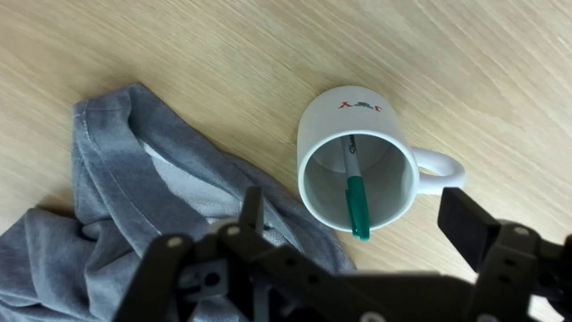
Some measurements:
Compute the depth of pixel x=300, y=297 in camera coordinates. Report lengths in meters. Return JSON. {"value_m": 0.079}
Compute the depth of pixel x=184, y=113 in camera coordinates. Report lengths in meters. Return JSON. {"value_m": 0.332}
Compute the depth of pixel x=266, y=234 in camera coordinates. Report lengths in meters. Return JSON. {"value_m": 0.364}
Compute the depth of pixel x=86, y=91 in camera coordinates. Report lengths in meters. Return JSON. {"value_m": 0.330}
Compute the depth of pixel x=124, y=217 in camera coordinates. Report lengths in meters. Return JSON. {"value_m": 0.333}
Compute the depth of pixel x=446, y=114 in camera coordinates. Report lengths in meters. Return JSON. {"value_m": 0.318}
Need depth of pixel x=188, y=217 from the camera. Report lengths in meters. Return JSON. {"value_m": 0.356}
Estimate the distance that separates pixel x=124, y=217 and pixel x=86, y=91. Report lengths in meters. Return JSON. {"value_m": 0.132}
